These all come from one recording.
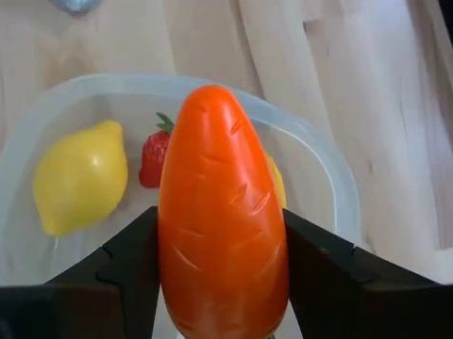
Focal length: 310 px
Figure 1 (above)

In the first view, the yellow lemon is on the left.
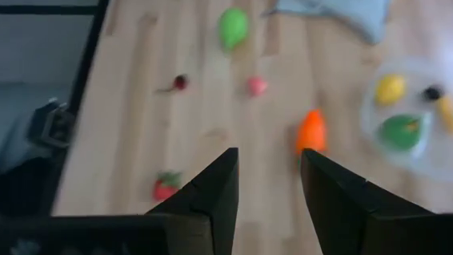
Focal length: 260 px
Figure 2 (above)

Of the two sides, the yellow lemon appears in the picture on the right.
